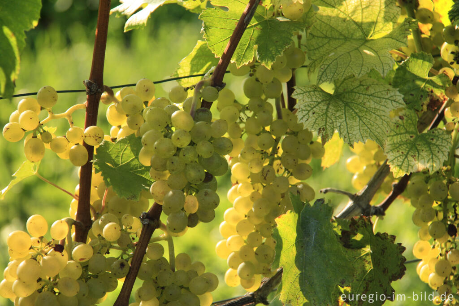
Tell me the actual length of the grape cluster @ (261, 168). [inches] 7.4 in
In terms of depth, which comes first from the camera: the grape stem @ (140, 252) or the grape cluster @ (261, 168)? the grape stem
